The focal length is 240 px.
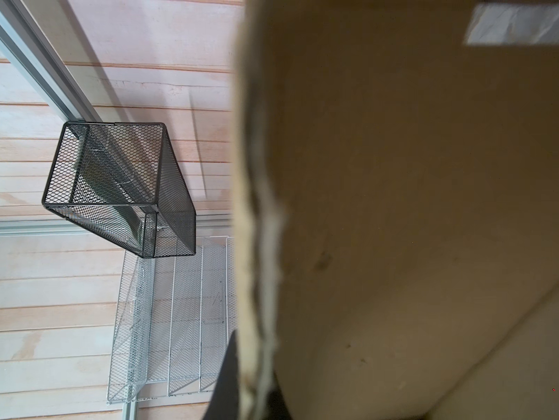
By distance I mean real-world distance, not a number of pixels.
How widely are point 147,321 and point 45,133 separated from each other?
470mm

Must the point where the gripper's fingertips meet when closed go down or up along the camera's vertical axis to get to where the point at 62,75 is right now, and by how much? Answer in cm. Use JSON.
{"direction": "up", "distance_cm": 19.2}

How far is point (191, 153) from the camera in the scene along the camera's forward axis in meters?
0.441

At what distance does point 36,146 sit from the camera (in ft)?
1.200

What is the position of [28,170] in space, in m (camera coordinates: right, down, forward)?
(-0.529, -0.077, 0.420)

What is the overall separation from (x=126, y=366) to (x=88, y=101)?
56.5 centimetres

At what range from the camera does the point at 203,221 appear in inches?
27.90

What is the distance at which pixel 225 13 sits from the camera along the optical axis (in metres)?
0.234

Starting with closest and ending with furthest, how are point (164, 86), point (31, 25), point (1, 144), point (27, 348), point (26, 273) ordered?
point (31, 25), point (164, 86), point (1, 144), point (27, 348), point (26, 273)

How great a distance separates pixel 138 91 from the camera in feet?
0.987

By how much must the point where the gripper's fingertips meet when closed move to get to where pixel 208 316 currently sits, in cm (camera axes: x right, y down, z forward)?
(-18.4, 22.6, 53.8)

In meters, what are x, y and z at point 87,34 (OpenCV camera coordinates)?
(-0.212, -0.182, 0.228)

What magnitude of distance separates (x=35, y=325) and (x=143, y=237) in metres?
0.423

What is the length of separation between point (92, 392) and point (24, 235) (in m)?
0.466

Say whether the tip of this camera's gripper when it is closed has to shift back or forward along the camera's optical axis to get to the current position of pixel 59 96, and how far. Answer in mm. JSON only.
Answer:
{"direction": "forward", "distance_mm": 140}

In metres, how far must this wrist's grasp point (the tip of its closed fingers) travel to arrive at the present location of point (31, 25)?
0.324

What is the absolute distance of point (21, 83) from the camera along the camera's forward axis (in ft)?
0.862

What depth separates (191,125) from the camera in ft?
1.221

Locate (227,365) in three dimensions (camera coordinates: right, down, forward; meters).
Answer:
(-0.016, 0.045, 0.071)

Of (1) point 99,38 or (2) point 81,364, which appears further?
(2) point 81,364

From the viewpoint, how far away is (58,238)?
617 millimetres

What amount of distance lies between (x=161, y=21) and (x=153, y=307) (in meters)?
0.617

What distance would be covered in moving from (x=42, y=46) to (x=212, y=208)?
20.01 inches

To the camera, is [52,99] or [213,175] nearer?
[52,99]

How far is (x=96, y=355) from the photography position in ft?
1.840

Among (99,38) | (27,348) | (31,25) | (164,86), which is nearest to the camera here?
(31,25)

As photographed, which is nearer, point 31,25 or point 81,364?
point 31,25
